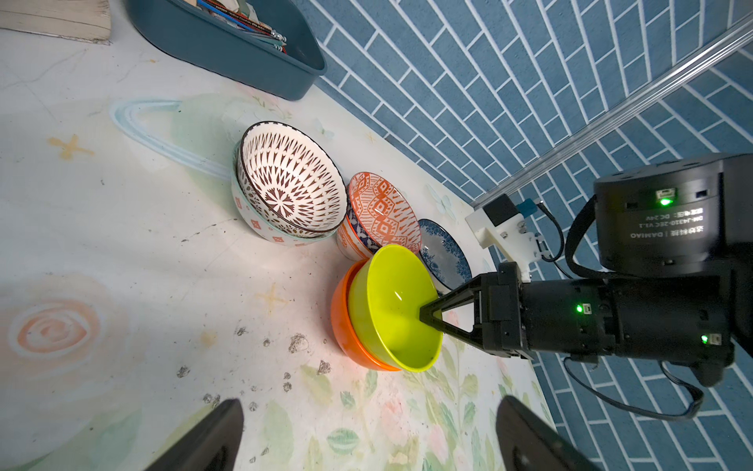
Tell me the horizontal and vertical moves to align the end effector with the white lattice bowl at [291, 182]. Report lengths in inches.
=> 3.5 left, then 0.7 up
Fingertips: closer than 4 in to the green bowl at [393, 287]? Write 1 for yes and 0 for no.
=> 0
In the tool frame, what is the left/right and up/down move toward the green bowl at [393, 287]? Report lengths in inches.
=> 1.1 right, then 2.9 down
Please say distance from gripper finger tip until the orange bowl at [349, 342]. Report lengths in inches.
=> 6.0
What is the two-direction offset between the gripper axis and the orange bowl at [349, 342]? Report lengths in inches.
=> 0.7 left, then 3.6 down
